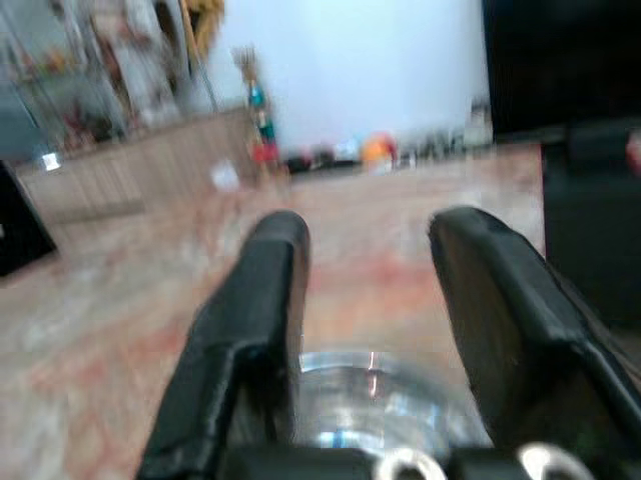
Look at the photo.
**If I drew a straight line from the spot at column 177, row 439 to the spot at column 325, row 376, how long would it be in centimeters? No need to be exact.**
21

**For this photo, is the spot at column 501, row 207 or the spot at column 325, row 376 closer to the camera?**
spot at column 325, row 376

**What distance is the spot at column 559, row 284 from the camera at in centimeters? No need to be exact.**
6

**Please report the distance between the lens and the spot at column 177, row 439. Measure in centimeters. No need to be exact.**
6

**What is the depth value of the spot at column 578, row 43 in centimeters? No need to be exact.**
86

